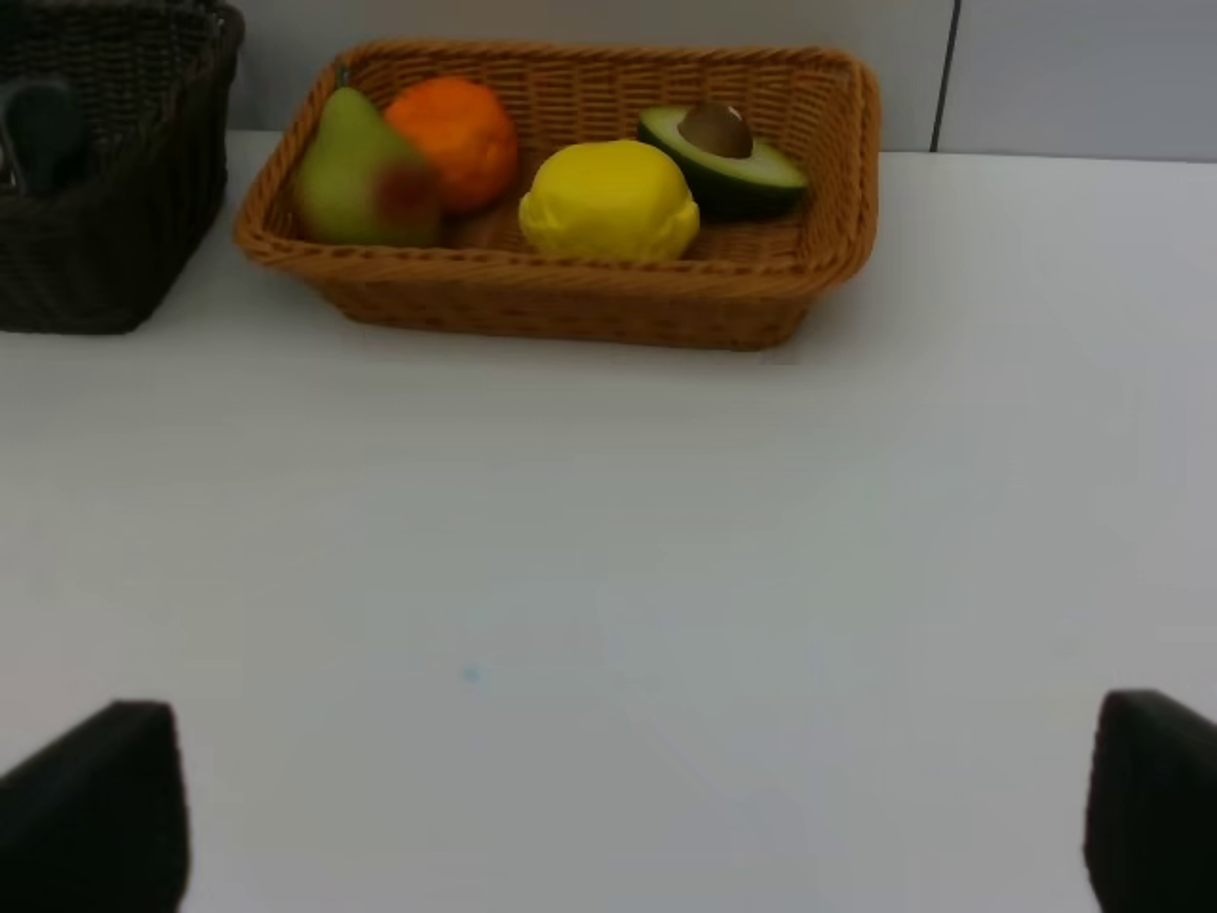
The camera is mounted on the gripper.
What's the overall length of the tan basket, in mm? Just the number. 294
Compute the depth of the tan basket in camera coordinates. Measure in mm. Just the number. 534
